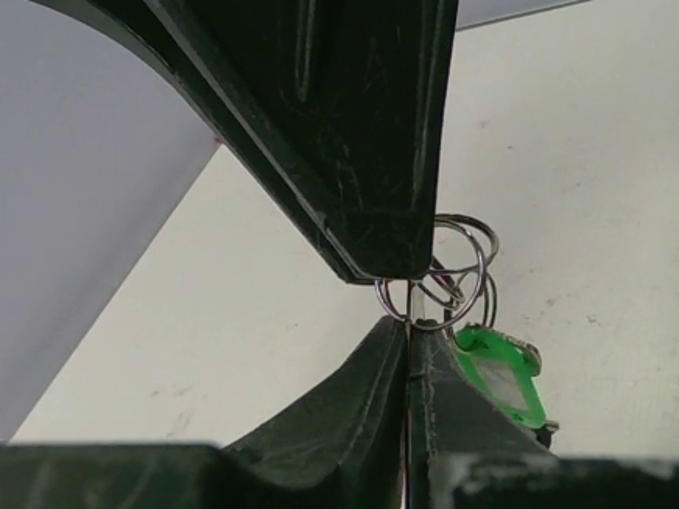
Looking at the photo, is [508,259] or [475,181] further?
[475,181]

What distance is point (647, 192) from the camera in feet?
1.506

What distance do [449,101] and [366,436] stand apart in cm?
62.8

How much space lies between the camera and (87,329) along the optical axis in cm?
78.2

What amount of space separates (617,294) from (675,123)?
0.168 m

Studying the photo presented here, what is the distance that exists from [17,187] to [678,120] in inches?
24.93

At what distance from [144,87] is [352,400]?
82.1cm

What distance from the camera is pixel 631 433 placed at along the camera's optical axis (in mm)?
352

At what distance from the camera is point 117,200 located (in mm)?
821

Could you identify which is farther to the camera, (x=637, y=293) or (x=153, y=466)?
(x=637, y=293)

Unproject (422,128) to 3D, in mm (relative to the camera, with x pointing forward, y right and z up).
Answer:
(115, 15, 22)

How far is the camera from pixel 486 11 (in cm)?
81.0

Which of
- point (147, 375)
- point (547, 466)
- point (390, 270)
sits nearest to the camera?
point (547, 466)

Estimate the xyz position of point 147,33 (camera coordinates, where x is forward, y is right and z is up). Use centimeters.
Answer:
(14.1, -3.8, 4.4)

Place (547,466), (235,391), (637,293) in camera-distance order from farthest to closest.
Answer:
(235,391) → (637,293) → (547,466)

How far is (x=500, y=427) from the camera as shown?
8.3cm

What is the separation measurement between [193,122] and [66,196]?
0.674 ft

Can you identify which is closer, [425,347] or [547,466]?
[547,466]

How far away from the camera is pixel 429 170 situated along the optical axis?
0.116 m

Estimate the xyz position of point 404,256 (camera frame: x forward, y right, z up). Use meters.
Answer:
(0.117, 0.012, 0.000)

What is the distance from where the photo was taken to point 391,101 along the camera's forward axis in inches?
4.48

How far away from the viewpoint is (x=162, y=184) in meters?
0.870

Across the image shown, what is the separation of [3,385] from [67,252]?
0.487ft
